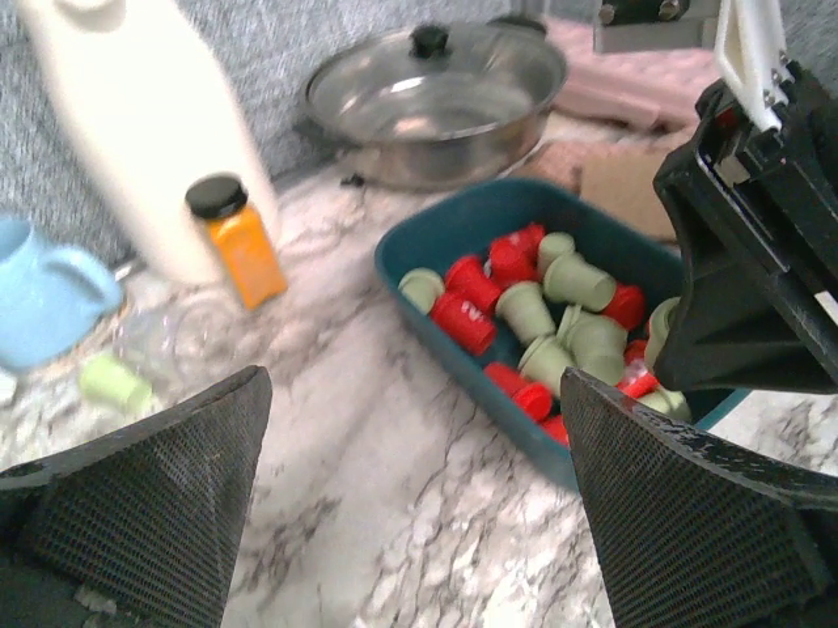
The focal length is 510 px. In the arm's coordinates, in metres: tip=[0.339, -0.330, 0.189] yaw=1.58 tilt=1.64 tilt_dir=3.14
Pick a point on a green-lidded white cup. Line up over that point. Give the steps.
Green-lidded white cup: pixel (521, 306)
Where the gripper would land: (440, 577)
Offset right in the image ≈ 0.066 m
Offset up in the image ≈ 0.167 m
Image right, in the arm's axes = (cos(yaw), sin(yaw)) = (cos(1.58), sin(1.58)) = (-0.009, 1.000)
Image up, in the arm's axes = (-sin(yaw), cos(yaw)) = (-1.000, -0.009)
Move = offset right * image right + offset up * image up = 0.066 * (-0.009, 1.000) + 0.167 * (-1.000, -0.009) = (-0.168, 0.064) m
Target = tip + move = (0.339, -0.330) + (-0.168, 0.064) = (0.171, -0.266) m
Distance to move = sqrt((-0.168)^2 + 0.064^2) = 0.180 m
Lined up to begin with (within 0.02 m)? 0.180 >= 0.02, so no
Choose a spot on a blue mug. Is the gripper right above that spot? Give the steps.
Blue mug: pixel (56, 288)
Where the gripper would land: (440, 577)
Offset right in the image ≈ -0.288 m
Offset up in the image ≈ 0.200 m
Image right, in the arm's axes = (cos(yaw), sin(yaw)) = (cos(1.58), sin(1.58)) = (-0.009, 1.000)
Image up, in the arm's axes = (-sin(yaw), cos(yaw)) = (-1.000, -0.009)
Move = offset right * image right + offset up * image up = -0.288 * (-0.009, 1.000) + 0.200 * (-1.000, -0.009) = (-0.197, -0.290) m
Target = tip + move = (0.339, -0.330) + (-0.197, -0.290) = (0.142, -0.620) m
Distance to move = sqrt((-0.197)^2 + (-0.290)^2) = 0.351 m
Lined up (within 0.02 m)? 0.351 >= 0.02, so no
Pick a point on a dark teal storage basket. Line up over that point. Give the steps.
Dark teal storage basket: pixel (458, 228)
Where the gripper would land: (440, 577)
Offset right in the image ≈ 0.026 m
Offset up in the image ≈ 0.255 m
Image right, in the arm's axes = (cos(yaw), sin(yaw)) = (cos(1.58), sin(1.58)) = (-0.009, 1.000)
Image up, in the arm's axes = (-sin(yaw), cos(yaw)) = (-1.000, -0.009)
Move = offset right * image right + offset up * image up = 0.026 * (-0.009, 1.000) + 0.255 * (-1.000, -0.009) = (-0.255, 0.024) m
Target = tip + move = (0.339, -0.330) + (-0.255, 0.024) = (0.084, -0.306) m
Distance to move = sqrt((-0.255)^2 + 0.024^2) = 0.256 m
Lined up to begin with (within 0.02 m)? 0.256 >= 0.02, so no
